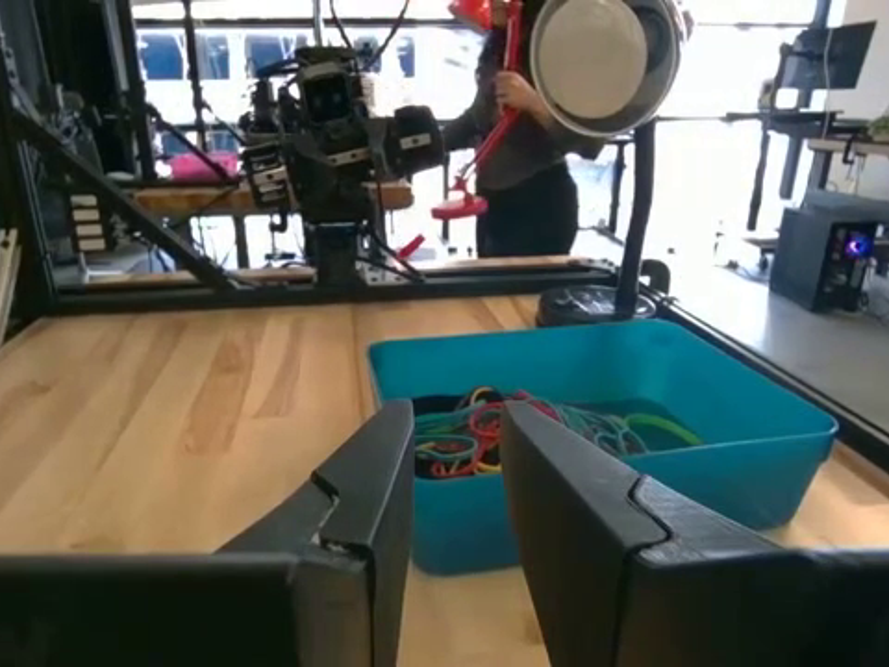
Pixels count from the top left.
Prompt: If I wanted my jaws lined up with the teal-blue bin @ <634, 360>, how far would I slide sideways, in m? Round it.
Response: Something like 0.18 metres right.

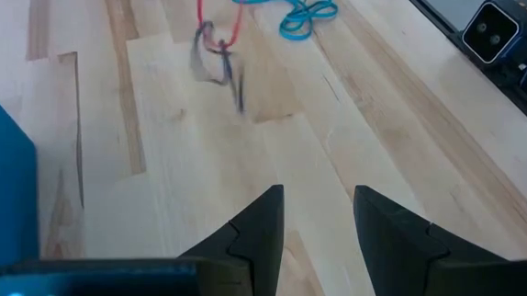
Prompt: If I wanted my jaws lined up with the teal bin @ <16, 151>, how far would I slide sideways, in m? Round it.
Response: Something like 0.19 metres left.

